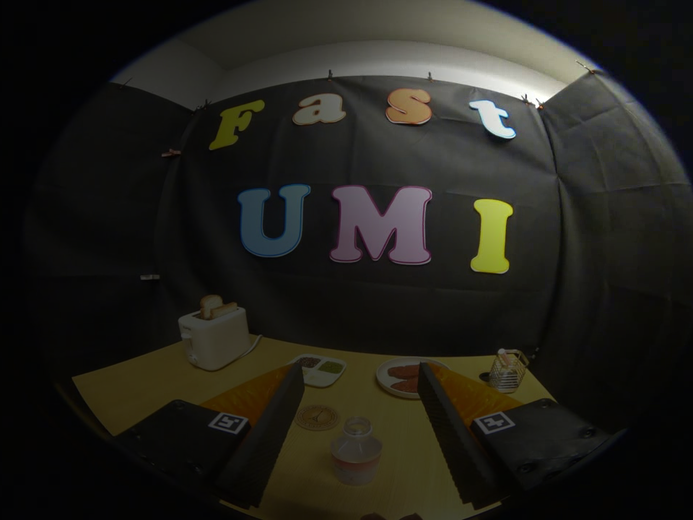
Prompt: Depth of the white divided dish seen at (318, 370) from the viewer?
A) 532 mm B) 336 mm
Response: A

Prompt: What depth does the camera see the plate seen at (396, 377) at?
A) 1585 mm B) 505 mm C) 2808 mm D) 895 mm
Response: B

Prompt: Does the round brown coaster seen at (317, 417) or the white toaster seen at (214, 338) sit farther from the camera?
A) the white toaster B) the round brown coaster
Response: A

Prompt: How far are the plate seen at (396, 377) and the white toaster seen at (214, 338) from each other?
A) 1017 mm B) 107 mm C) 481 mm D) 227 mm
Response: C

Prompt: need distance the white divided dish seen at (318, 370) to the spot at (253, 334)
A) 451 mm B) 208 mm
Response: A

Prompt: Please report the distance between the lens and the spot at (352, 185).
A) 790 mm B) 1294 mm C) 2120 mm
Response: A

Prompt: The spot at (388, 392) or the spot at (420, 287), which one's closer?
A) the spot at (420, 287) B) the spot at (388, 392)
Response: B

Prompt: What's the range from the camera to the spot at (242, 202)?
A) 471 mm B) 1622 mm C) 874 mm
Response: C

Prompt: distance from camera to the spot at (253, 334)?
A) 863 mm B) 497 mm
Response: A

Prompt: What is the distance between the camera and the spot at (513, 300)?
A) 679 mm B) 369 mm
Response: A

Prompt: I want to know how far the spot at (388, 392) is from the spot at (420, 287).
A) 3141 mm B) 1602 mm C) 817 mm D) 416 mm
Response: D

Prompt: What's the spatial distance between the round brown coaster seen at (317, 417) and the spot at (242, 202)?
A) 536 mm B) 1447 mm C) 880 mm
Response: C

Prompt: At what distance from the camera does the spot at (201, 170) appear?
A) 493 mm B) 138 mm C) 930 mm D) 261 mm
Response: C

